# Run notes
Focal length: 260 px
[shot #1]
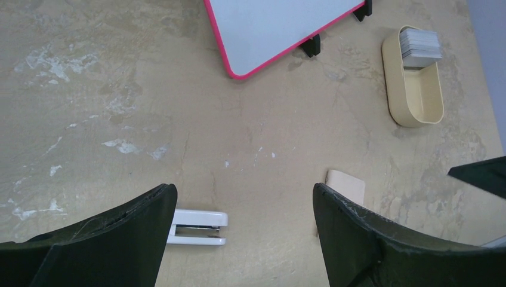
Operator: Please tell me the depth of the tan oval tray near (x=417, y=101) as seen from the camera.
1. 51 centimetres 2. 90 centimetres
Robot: 1
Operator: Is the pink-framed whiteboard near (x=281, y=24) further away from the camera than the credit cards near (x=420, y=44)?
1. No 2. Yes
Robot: 1
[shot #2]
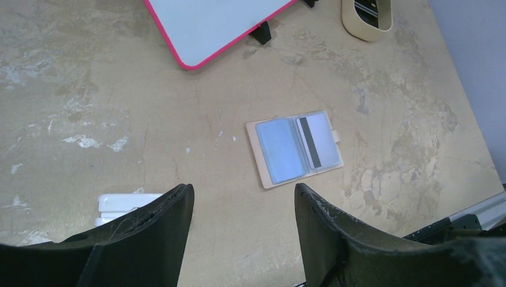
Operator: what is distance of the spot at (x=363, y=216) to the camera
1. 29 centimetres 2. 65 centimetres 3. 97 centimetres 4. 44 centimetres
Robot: 4
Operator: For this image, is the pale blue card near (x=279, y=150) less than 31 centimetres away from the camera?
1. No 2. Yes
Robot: 1
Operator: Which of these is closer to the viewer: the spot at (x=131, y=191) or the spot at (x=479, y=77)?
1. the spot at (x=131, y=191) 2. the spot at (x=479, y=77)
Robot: 1
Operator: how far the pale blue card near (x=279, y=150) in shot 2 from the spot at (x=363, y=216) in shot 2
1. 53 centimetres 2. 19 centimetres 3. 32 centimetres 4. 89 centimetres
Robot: 2
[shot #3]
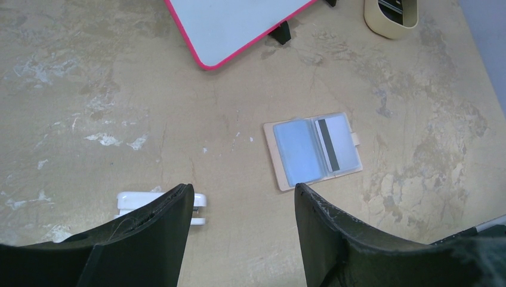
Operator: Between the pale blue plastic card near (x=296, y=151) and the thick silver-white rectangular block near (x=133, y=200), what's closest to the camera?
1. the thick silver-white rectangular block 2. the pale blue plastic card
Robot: 1
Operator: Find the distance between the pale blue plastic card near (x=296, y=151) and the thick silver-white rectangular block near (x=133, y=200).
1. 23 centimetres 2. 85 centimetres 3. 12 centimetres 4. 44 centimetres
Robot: 1
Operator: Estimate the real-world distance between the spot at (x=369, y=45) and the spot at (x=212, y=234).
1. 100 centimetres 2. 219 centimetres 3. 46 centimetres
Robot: 3
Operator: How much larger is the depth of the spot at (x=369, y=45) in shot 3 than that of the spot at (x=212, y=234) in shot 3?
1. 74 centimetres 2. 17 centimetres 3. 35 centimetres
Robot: 2
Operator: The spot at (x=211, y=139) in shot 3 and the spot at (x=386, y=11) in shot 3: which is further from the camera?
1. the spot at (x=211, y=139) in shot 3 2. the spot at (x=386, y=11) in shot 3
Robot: 2
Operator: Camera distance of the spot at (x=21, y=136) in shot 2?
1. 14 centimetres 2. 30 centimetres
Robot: 2
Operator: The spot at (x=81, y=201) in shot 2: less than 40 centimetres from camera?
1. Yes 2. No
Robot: 1
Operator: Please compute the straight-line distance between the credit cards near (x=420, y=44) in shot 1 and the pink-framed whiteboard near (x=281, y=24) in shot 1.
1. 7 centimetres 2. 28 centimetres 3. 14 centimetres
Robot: 2
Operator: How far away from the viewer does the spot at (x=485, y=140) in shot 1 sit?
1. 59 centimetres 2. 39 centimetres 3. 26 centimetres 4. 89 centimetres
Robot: 1
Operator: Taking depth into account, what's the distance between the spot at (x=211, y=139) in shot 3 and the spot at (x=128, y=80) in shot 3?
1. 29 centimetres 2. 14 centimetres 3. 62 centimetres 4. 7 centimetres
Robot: 2
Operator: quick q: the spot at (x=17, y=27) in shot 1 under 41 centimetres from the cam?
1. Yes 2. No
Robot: 1
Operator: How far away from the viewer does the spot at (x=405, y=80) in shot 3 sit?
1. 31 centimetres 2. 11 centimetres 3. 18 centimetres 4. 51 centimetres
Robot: 4
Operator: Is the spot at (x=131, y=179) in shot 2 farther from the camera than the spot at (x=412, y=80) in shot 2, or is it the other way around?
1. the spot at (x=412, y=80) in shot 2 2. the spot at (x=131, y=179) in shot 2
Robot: 1
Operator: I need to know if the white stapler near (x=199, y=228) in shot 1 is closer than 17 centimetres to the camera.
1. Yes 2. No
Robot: 2
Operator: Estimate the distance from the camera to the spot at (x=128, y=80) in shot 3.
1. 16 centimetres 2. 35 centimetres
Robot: 2
